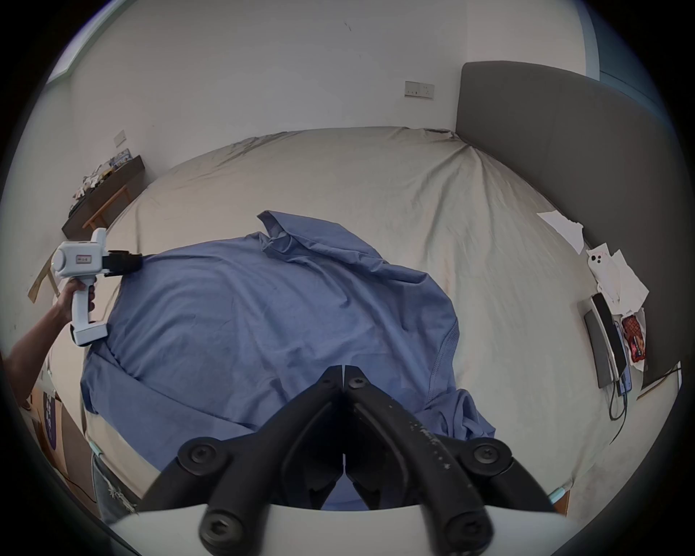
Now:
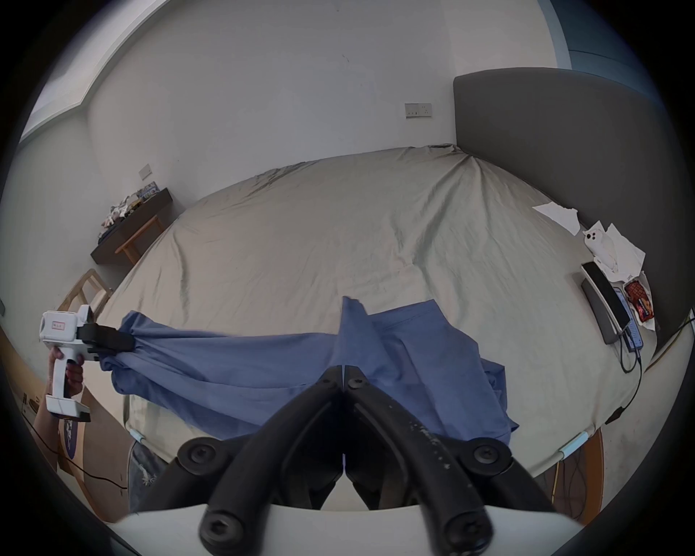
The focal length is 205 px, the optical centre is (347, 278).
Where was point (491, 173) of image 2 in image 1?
[492, 168]
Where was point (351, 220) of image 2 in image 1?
[326, 203]
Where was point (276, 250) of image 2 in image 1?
[232, 236]
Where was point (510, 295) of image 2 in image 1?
[513, 326]
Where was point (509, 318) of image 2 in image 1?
[510, 357]
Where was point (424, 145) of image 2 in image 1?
[419, 127]
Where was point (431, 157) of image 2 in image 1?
[427, 140]
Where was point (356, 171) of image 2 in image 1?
[340, 146]
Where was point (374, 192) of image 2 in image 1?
[359, 170]
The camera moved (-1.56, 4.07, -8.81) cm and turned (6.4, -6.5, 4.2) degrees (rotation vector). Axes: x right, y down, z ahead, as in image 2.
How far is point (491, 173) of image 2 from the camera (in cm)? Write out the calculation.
Match in image 1: (492, 168)
Lens distortion: too large to triangulate
Depth by eye ≈ 64.9 cm
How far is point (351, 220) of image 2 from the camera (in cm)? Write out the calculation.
Match in image 1: (326, 203)
Lens distortion: small
Corrected for the turn = (326, 203) rotated by (-6.4, 6.5, -4.2) degrees = (345, 229)
Shift in y = 229 - 220 = 9 px, too small to triangulate
Depth by eye ≈ 51.0 cm
